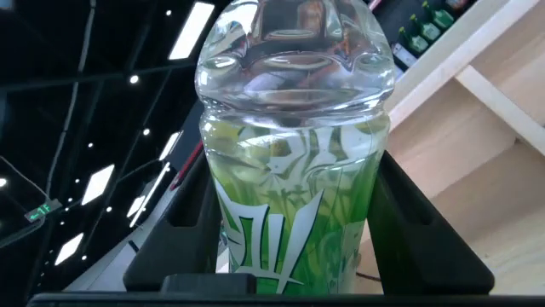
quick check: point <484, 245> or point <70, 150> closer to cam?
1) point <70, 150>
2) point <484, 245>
2
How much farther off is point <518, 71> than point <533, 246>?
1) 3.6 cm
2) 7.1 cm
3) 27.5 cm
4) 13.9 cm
2
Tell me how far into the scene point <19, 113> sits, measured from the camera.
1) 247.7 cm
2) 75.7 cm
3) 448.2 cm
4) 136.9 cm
1
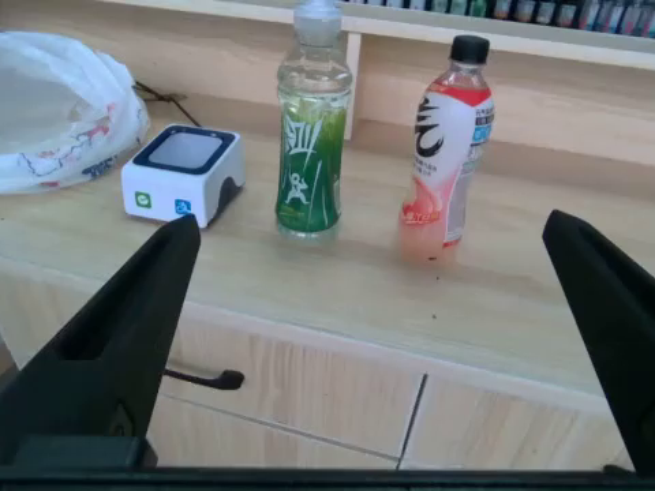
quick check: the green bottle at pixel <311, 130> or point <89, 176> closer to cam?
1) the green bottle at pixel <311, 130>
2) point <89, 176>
1
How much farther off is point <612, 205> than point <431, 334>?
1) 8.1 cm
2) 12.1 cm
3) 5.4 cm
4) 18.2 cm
4
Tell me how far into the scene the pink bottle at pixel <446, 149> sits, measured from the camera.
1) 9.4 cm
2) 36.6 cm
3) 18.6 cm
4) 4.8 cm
2
